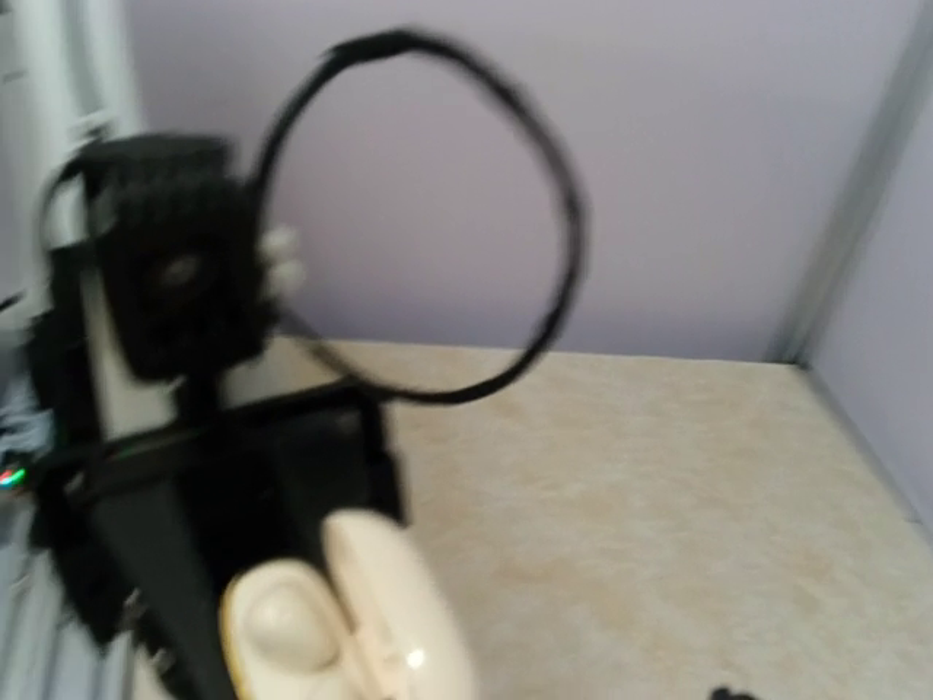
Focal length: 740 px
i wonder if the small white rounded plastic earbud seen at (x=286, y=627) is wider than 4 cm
nope
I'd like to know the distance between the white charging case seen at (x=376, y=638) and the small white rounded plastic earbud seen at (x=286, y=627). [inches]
approx 0.6 in
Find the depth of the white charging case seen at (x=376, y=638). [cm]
It's roughly 13.0 cm from the lens.
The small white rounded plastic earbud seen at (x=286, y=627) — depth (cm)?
The camera is 12.8 cm from the small white rounded plastic earbud seen at (x=286, y=627).
